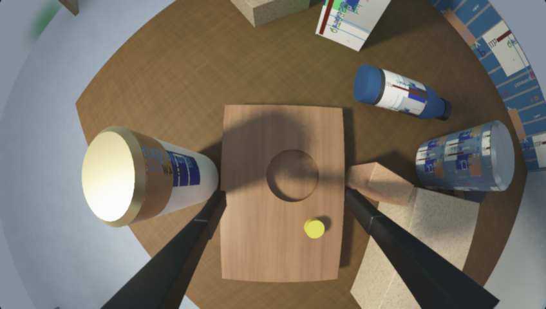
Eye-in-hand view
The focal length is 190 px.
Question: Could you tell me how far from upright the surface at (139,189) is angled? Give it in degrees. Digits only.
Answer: 45

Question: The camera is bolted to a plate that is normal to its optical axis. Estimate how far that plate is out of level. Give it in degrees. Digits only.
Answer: 7

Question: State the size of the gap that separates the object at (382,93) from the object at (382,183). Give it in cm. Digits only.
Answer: 7.1

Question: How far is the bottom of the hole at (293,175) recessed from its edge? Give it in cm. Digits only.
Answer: 0.9

